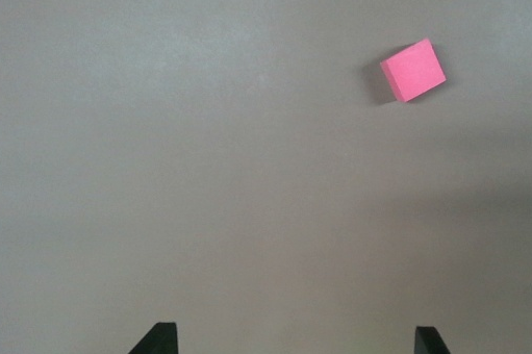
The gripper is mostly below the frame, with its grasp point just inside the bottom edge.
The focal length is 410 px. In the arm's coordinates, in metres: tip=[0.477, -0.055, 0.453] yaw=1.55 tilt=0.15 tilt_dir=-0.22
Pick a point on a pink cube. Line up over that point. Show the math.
Pink cube: pixel (412, 71)
Where the gripper would land: (323, 167)
Error right in the picture ≈ 0.117 m
Error up in the picture ≈ 0.133 m
Picture right, in the arm's axes = (cos(yaw), sin(yaw)) = (cos(1.55), sin(1.55)) = (0.021, 1.000)
Picture up, in the arm's axes = (-sin(yaw), cos(yaw)) = (-1.000, 0.021)
Move = error right * picture right + error up * picture up = 0.117 * (0.021, 1.000) + 0.133 * (-1.000, 0.021) = (-0.131, 0.120) m
New position = tip + move = (0.477, -0.055) + (-0.131, 0.120) = (0.346, 0.065) m
Length of the move = sqrt((-0.131)^2 + 0.120^2) = 0.178 m
Lined up to begin with (within 0.02 m)? 0.178 >= 0.02, so no
